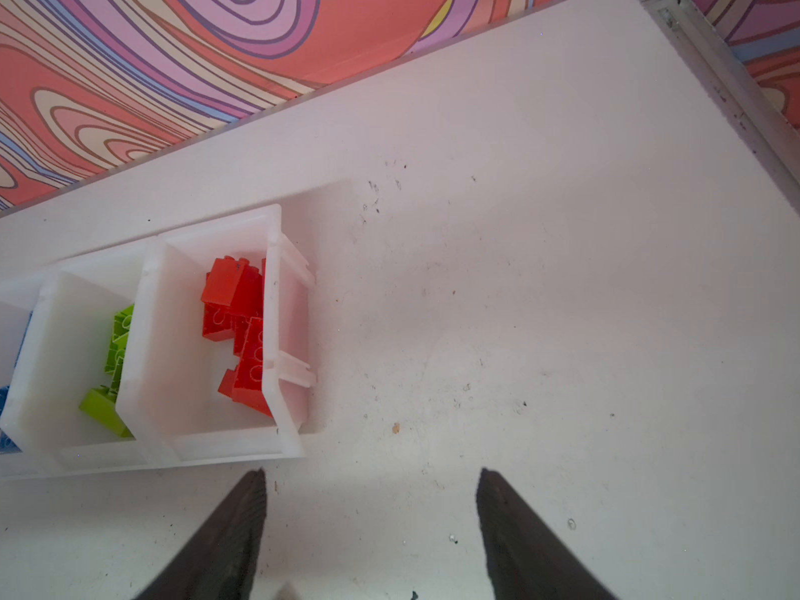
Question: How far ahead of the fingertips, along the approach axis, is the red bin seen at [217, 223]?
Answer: 22.4 centimeters

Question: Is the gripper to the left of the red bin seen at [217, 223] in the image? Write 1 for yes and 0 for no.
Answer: 0

